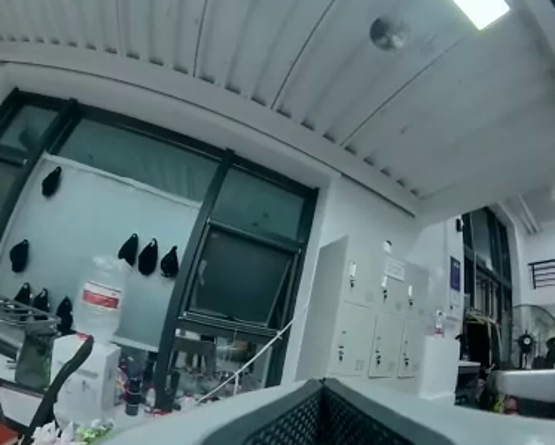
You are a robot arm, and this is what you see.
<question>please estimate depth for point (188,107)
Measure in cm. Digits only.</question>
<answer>187.5</answer>
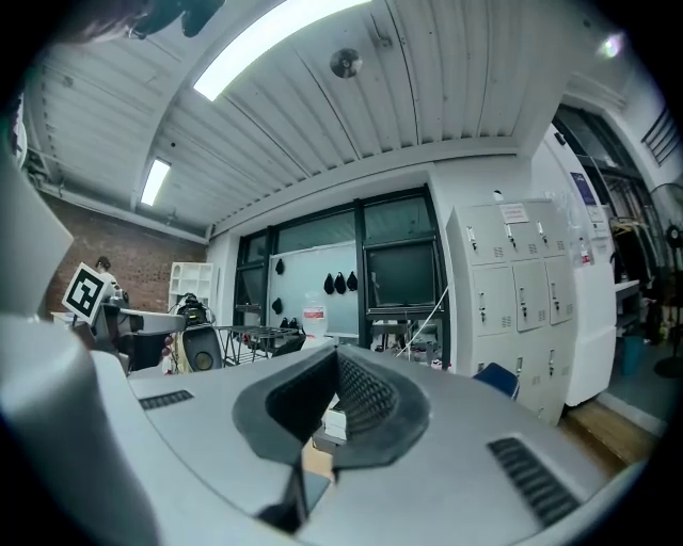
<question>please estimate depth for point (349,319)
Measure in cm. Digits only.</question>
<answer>198.4</answer>
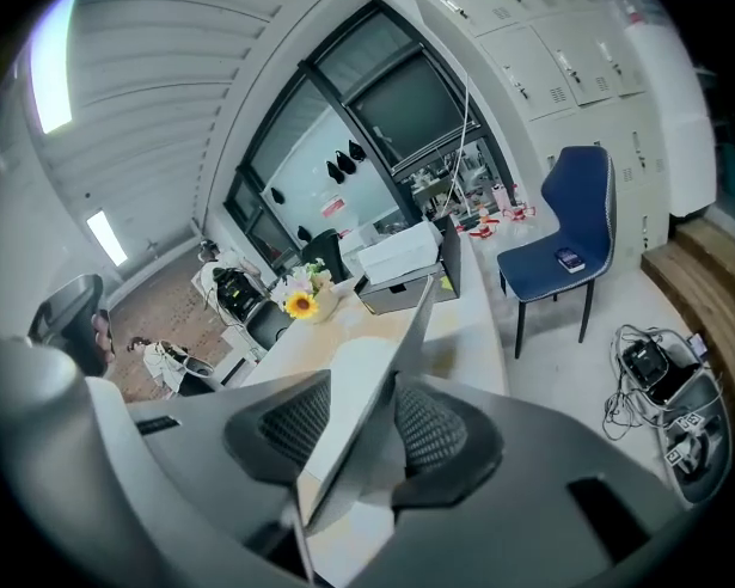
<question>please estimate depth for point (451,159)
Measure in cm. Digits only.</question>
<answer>126.5</answer>
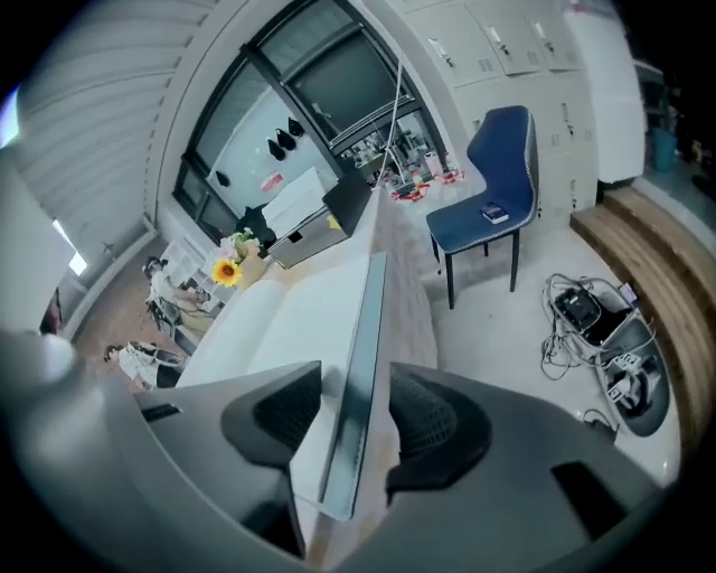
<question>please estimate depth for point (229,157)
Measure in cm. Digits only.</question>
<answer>152.0</answer>
